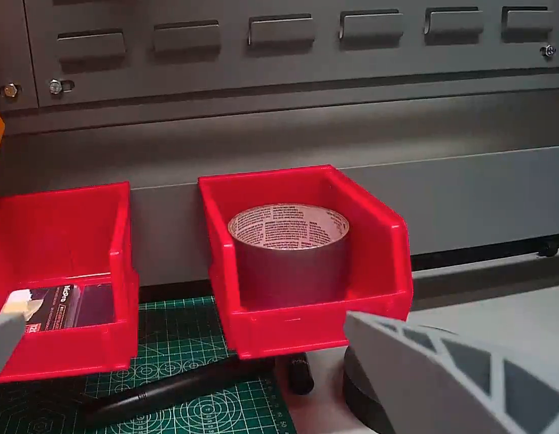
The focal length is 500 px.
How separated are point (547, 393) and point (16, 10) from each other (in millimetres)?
380

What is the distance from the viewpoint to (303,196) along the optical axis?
0.382m

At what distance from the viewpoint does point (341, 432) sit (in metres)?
0.349

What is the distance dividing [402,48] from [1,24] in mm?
316

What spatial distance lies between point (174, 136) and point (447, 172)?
22.6 centimetres

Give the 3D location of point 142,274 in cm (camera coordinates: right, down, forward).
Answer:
(-10.6, 4.8, 38.3)

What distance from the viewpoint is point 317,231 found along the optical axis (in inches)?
12.70

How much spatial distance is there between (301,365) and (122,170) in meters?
0.214

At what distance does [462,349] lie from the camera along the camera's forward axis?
3.60 inches

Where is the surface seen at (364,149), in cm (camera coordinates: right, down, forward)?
(8.0, -6.0, 46.3)

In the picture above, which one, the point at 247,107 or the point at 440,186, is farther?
the point at 440,186

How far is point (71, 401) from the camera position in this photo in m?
0.361

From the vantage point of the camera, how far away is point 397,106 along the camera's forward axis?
17.91 inches

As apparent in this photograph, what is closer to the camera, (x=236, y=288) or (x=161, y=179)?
(x=236, y=288)

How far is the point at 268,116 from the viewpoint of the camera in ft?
1.398

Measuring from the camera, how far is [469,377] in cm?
8.7

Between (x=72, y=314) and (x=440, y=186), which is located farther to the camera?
(x=440, y=186)
